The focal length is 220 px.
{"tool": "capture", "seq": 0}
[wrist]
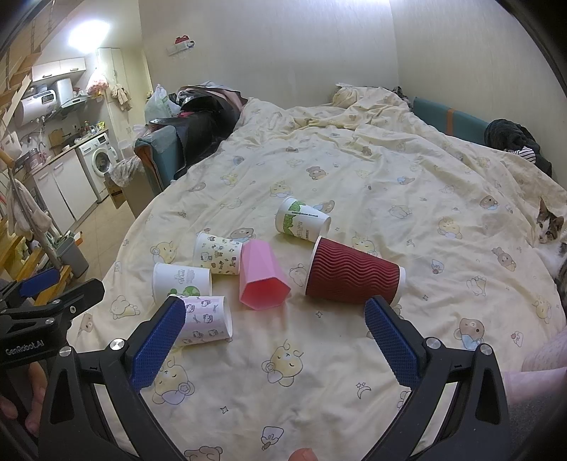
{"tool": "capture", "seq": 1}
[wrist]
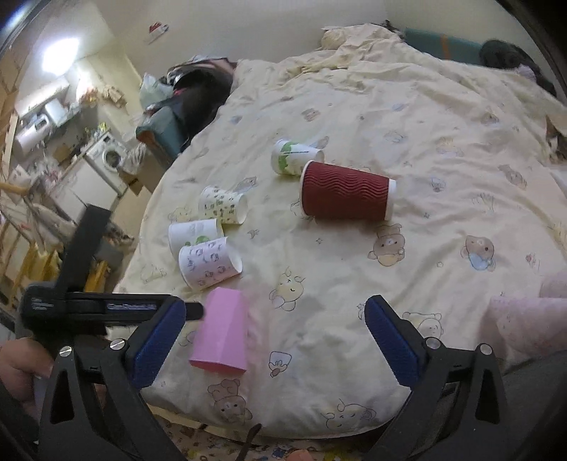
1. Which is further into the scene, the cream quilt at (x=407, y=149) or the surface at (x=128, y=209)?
The surface at (x=128, y=209).
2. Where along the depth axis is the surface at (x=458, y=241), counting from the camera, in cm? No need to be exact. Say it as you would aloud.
Twenty-one centimetres.
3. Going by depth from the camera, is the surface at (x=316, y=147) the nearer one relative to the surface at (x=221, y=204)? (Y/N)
N.
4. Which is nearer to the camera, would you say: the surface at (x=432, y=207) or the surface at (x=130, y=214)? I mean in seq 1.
The surface at (x=432, y=207).
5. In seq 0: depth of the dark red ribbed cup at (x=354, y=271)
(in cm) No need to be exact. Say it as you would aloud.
Twenty-six centimetres.
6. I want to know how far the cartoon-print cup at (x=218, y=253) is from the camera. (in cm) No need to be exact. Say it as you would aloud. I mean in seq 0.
Thirty-two centimetres.
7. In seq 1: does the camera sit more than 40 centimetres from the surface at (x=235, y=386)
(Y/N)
N.
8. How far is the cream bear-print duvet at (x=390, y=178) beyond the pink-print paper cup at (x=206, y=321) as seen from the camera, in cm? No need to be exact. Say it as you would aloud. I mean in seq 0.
Thirty centimetres.
